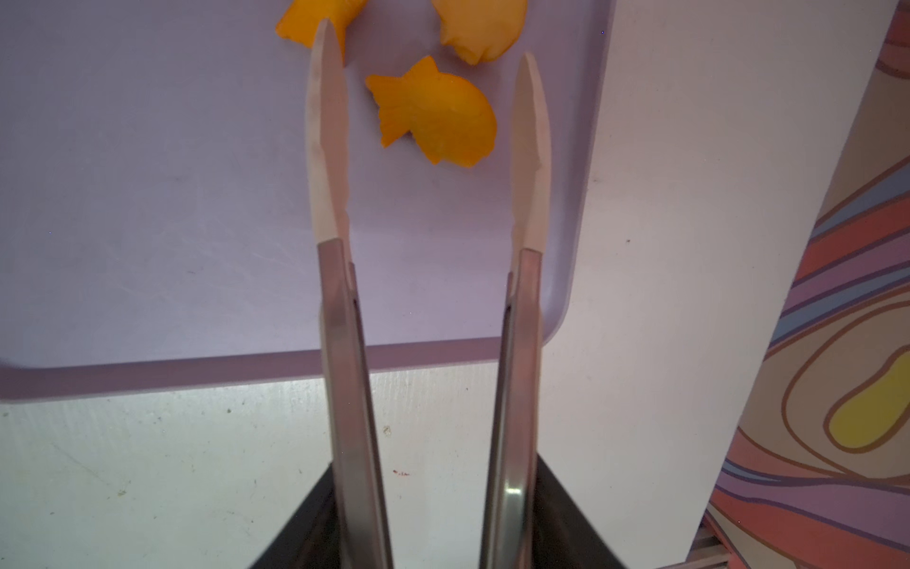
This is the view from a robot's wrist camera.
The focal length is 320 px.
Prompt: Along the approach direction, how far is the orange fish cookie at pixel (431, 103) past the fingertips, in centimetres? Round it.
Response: Roughly 10 cm.

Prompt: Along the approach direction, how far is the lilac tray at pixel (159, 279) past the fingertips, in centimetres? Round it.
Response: Roughly 7 cm.

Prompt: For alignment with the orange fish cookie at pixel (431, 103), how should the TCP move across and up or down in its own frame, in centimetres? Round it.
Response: It's 1 cm left and 9 cm up in the gripper's frame.

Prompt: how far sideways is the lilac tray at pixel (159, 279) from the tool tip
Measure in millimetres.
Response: Probably 138 mm left.

